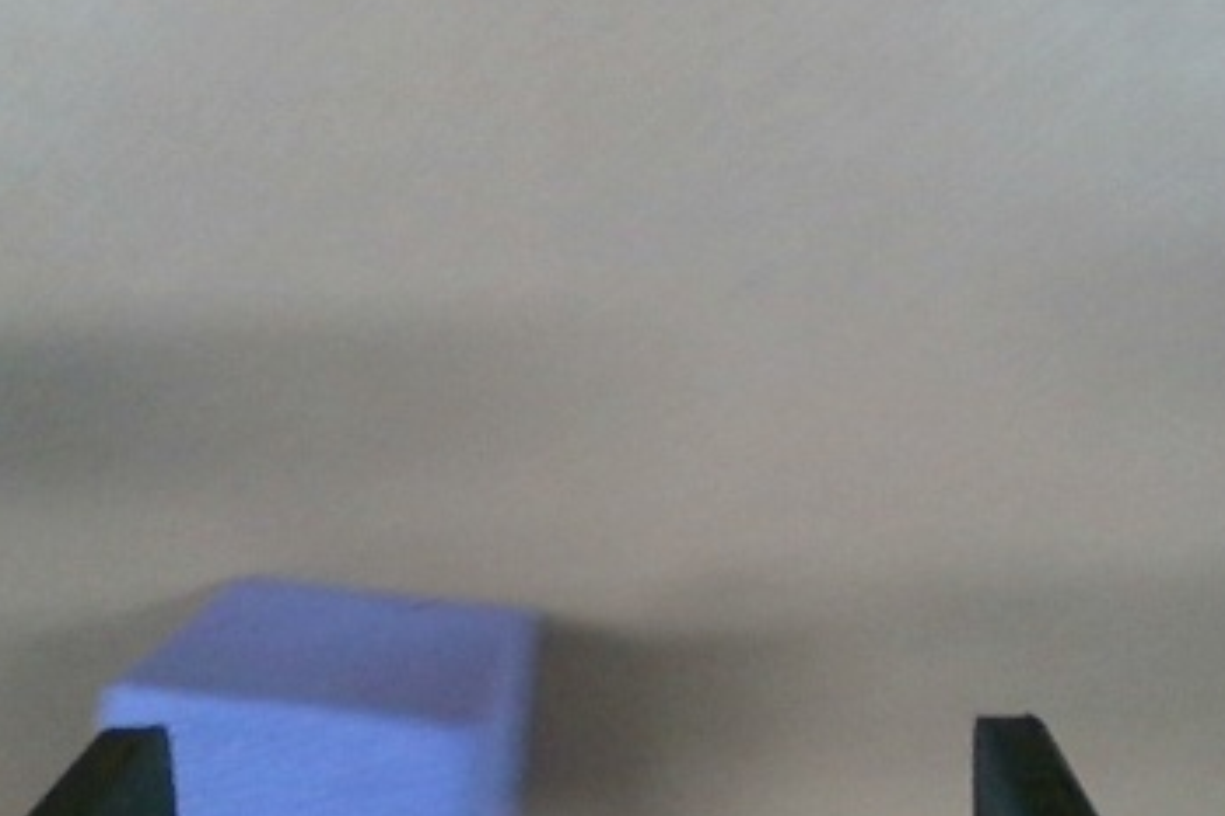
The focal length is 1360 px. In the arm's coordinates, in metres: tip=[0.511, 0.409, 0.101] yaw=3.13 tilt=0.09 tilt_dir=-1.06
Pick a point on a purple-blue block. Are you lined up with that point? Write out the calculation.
Purple-blue block: pixel (348, 726)
Going straight down, the gripper lands at: (633, 528)
Offset right in the image: about -0.039 m
Offset up in the image: about -0.014 m
Image right, in the arm's axes = (cos(yaw), sin(yaw)) = (cos(3.13), sin(3.13)) = (-1.000, 0.012)
Image up, in the arm's axes = (-sin(yaw), cos(yaw)) = (-0.012, -1.000)
Move = offset right * image right + offset up * image up = -0.039 * (-1.000, 0.012) + (-0.014) * (-0.012, -1.000) = (0.039, 0.014) m
New position = tip + move = (0.511, 0.409) + (0.039, 0.014) = (0.550, 0.423) m
Length of the move = sqrt(0.039^2 + 0.014^2) = 0.041 m
Lined up (within 0.02 m)? 0.041 >= 0.02, so no
